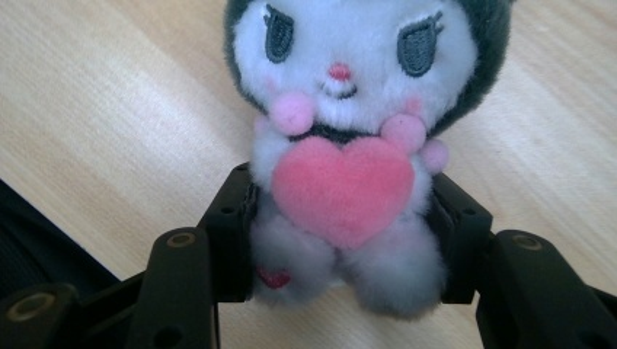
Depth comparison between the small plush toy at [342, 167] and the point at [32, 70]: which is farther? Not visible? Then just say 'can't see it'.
The point at [32, 70].

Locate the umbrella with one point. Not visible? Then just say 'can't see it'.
can't see it

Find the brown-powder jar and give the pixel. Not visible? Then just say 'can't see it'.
can't see it

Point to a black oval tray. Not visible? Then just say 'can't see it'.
can't see it

